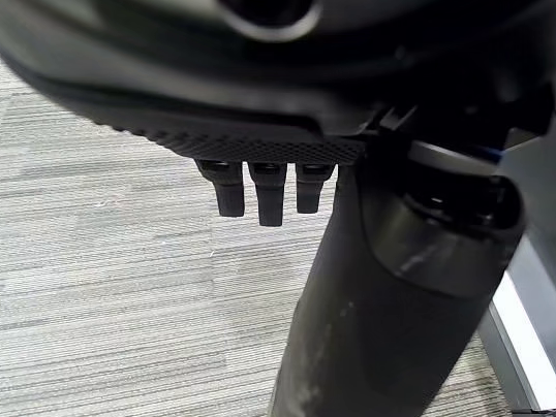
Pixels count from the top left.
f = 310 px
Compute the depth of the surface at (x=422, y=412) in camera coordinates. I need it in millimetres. roughly 86 mm
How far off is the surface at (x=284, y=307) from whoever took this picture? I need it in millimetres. roughly 587 mm
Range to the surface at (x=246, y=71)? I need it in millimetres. roughly 56 mm
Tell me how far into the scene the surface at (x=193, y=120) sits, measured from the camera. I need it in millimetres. roughly 67 mm
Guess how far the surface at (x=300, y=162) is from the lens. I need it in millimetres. roughly 88 mm
